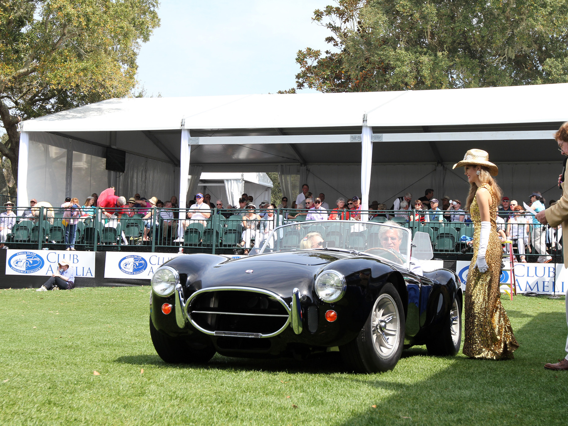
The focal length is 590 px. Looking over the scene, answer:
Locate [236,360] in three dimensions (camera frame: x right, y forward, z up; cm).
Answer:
(-39, 497, -124)

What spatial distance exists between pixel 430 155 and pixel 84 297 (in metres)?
13.8

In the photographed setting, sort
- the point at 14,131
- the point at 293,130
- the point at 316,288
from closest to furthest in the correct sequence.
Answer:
1. the point at 316,288
2. the point at 293,130
3. the point at 14,131

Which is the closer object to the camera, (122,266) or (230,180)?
(122,266)

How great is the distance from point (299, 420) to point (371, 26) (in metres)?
25.6

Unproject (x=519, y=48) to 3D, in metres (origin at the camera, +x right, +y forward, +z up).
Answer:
(10.92, 27.45, 7.61)

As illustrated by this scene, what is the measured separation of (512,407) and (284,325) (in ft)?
4.97

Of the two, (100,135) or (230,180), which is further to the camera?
(230,180)

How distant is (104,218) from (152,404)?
12.3m

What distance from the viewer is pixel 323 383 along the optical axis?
154 inches

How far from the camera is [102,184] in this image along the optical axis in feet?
72.6

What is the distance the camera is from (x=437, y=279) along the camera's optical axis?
552cm

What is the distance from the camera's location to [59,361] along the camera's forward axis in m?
4.72

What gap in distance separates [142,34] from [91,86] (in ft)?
10.0

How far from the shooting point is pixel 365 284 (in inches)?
165

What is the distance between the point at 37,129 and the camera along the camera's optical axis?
18.2 metres

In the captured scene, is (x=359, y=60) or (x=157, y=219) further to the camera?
(x=359, y=60)

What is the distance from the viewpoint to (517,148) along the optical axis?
65.1ft

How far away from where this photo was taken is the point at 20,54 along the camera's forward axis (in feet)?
65.4

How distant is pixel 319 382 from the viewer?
3.96 m

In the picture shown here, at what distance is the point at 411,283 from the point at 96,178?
740 inches

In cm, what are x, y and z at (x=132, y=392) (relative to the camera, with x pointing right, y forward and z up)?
(-91, 357, -108)

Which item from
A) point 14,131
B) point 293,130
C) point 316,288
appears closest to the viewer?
point 316,288
